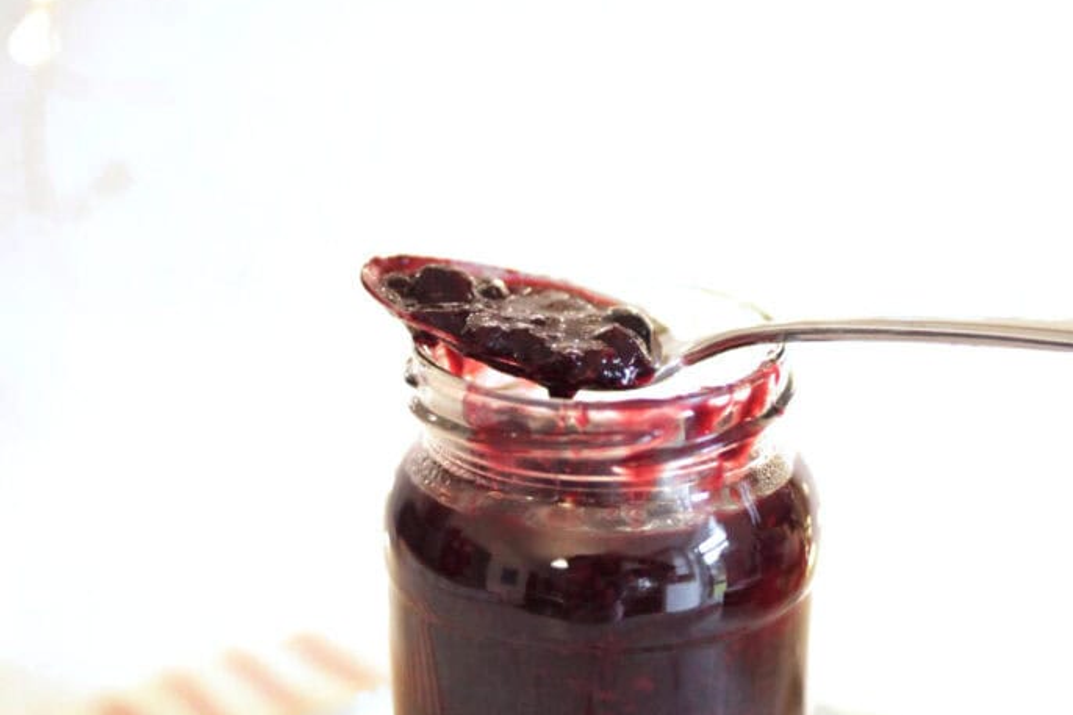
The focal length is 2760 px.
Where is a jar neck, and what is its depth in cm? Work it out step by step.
Position in the image: (604, 432)
Edge pixels: (424, 432), (773, 429)
Size in the image = √((773 - 424)² + (432 - 429)²) = 349 px
Actual size ≈ 5.8 cm
Depth = focal length × actual size / size in the image = 2760 × 5.8 / 349 = 45.9 cm
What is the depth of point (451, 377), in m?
0.465
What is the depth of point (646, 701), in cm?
46.8
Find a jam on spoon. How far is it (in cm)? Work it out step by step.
Position in the image: (520, 324)
Edge pixels: (362, 276), (657, 363)
Size in the image = √((657 - 362)² + (363 - 276)²) = 308 px
Actual size ≈ 5.2 cm
Depth = focal length × actual size / size in the image = 2760 × 5.2 / 308 = 46.6 cm
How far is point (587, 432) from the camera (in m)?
0.456
